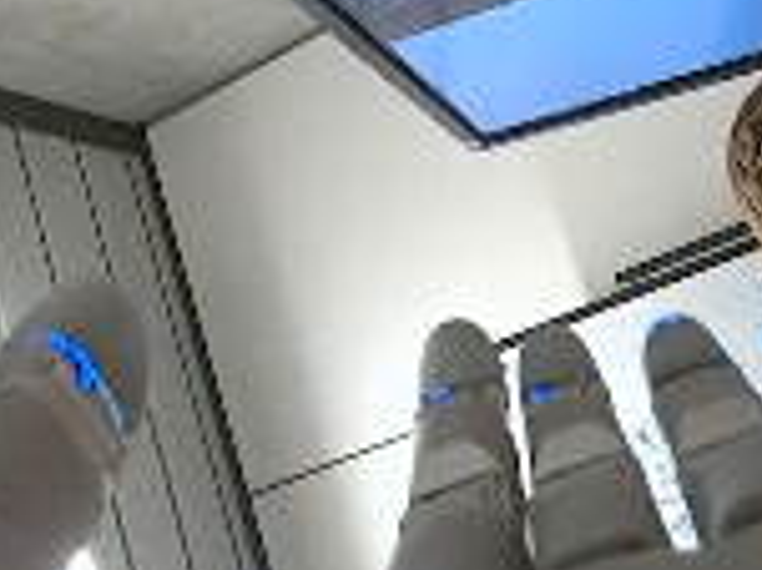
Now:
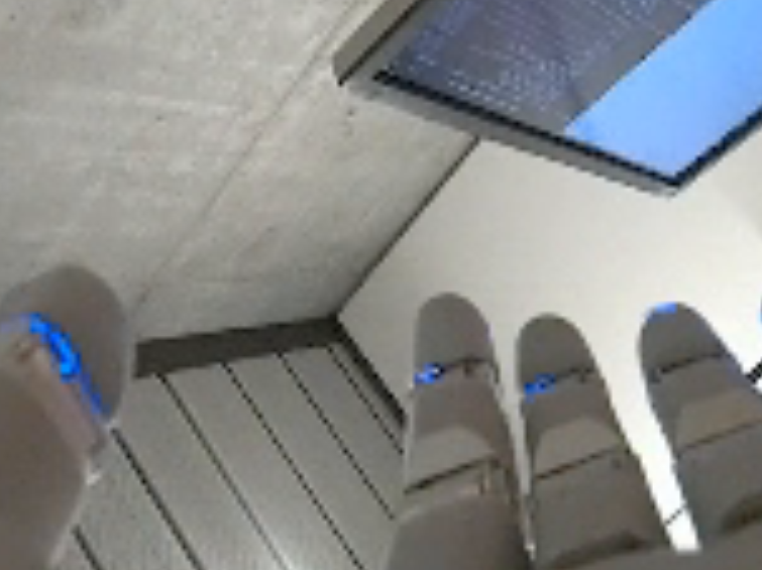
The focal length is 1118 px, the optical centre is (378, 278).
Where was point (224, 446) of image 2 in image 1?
out of view
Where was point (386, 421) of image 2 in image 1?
[157, 249]
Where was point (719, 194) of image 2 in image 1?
[525, 171]
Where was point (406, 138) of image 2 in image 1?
out of view
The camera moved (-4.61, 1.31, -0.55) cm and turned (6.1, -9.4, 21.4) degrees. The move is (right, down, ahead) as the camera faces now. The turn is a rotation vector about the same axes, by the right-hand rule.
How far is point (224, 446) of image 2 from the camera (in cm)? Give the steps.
Same point in image 1: out of view, so can't triangulate
Depth by eye ≈ 217.9 cm
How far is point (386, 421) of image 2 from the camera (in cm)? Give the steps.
Same point in image 1: (157, 249)
Lens distortion: small, but non-square pixels can throw off triangulation
Depth by eye ≈ 259.5 cm
